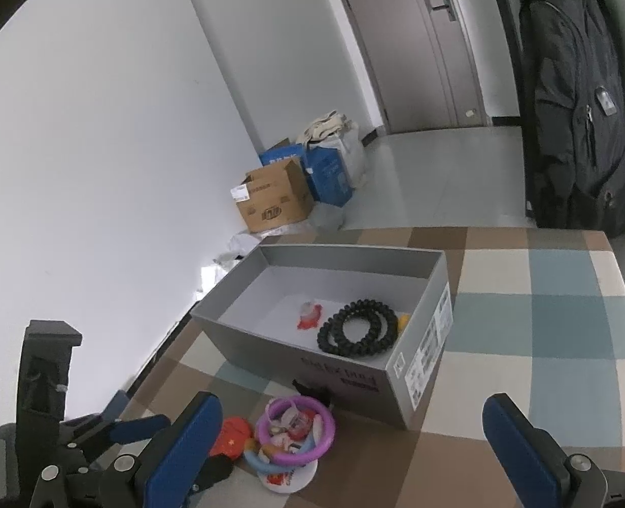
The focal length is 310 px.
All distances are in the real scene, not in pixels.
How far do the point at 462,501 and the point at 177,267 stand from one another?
46.18 inches

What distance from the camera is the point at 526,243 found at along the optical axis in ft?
0.82

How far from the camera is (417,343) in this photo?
0.16 metres

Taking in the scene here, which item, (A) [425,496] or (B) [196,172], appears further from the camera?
(B) [196,172]

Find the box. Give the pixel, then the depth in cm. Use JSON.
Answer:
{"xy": [295, 352], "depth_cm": 17.1}

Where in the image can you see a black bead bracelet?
(358, 327)

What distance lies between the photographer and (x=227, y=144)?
128.9 cm

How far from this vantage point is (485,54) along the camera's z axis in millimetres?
1683

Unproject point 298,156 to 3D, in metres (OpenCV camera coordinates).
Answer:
(-0.066, -0.415, 1.289)

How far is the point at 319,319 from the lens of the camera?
0.28 metres

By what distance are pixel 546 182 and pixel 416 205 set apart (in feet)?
3.06

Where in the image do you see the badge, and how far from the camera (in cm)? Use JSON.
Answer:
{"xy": [232, 441], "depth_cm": 19.1}

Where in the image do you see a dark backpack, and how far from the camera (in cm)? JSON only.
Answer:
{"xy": [579, 119], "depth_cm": 26.3}

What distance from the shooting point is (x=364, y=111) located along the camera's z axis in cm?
236.1

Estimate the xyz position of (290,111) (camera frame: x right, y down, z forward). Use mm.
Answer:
(-144, -810, 1652)

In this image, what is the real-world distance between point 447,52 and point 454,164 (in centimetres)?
107.6

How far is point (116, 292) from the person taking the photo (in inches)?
36.48

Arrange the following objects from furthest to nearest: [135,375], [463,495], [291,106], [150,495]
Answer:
[291,106] → [135,375] → [463,495] → [150,495]

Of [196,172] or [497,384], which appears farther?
[196,172]

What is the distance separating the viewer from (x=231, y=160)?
131.4cm

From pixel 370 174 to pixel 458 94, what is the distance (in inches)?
43.16
